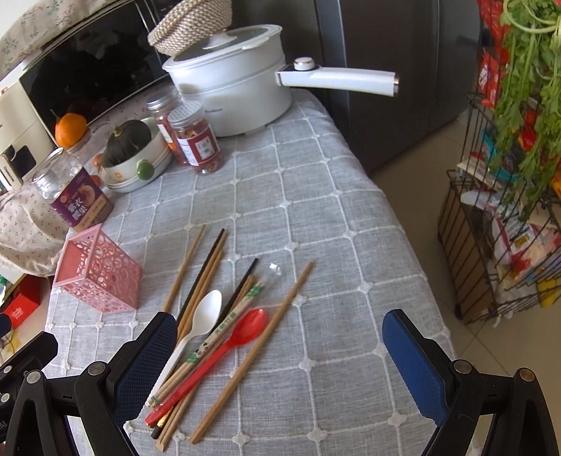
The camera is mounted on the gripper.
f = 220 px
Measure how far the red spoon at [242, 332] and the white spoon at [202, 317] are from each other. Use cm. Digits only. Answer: 5.2
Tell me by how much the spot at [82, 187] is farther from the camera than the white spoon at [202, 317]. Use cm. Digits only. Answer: 8.5
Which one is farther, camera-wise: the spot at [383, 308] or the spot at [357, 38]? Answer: spot at [357, 38]
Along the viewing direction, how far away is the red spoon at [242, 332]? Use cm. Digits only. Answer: 25.3
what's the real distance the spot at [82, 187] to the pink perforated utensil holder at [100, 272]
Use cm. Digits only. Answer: 22.3
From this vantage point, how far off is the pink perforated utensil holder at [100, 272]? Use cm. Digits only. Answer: 24.5
